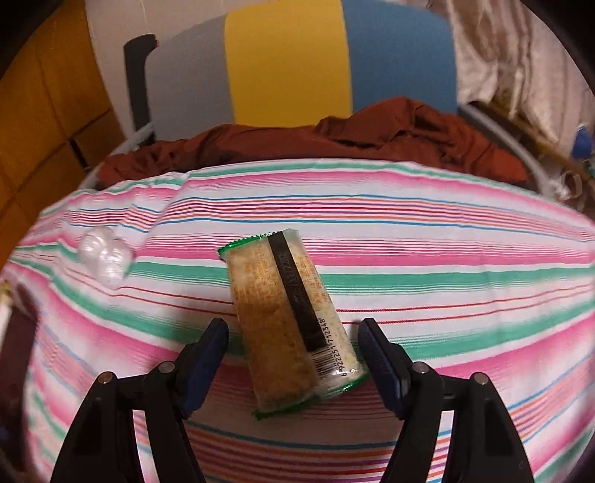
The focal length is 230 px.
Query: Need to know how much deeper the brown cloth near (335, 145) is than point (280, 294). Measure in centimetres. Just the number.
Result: 13
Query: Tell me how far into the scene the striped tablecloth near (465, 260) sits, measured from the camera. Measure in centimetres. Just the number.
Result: 14
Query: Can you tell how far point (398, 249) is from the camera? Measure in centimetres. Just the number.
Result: 15
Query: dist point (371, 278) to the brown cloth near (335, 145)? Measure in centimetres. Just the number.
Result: 18
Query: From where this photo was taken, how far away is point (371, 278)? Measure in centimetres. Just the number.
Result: 14
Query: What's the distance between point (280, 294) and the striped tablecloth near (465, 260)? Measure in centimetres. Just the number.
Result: 14
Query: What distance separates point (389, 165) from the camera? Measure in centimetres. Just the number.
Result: 21
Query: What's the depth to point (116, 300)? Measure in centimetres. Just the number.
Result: 15
